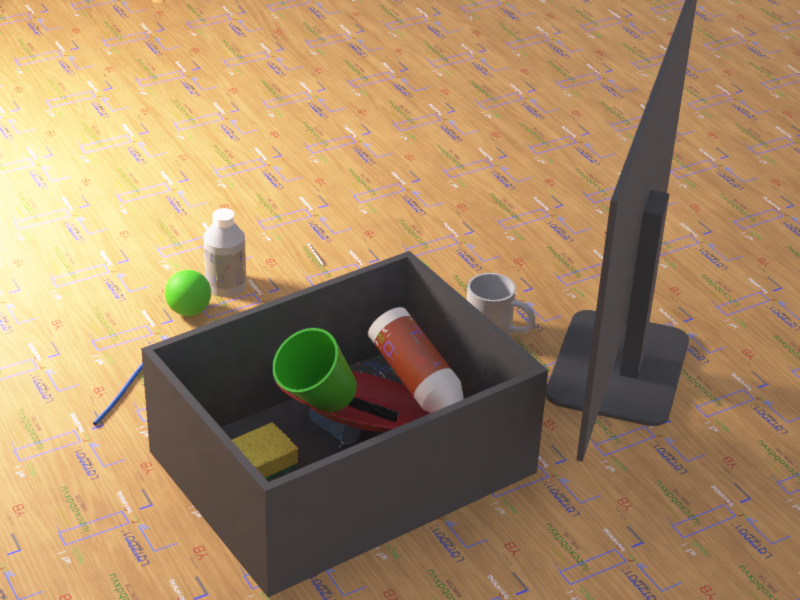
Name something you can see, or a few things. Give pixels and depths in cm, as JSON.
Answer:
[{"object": "cup", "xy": [311, 366], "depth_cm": 195.5}, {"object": "mug", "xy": [498, 301], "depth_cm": 221.1}]

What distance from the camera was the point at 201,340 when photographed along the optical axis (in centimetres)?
199.1

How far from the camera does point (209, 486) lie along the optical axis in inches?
75.01

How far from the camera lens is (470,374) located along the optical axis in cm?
208.8

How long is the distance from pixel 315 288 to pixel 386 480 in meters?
0.312

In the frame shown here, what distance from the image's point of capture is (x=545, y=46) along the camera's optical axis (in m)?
2.993

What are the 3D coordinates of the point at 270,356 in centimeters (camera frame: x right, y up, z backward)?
(-16.9, -7.4, -207.7)

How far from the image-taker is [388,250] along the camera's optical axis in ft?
7.996

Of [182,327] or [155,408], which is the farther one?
[182,327]

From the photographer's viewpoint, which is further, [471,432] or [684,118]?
[684,118]

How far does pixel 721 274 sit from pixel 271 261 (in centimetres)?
68.2

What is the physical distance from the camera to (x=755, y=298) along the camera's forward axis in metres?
2.367

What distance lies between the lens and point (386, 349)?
6.608 feet

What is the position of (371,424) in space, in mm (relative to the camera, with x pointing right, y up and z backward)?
(-34, -148, -1897)

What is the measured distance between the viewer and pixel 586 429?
1903mm

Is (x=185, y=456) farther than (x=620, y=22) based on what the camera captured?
No

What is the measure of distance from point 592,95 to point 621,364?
0.806 metres

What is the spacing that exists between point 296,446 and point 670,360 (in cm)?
55.9
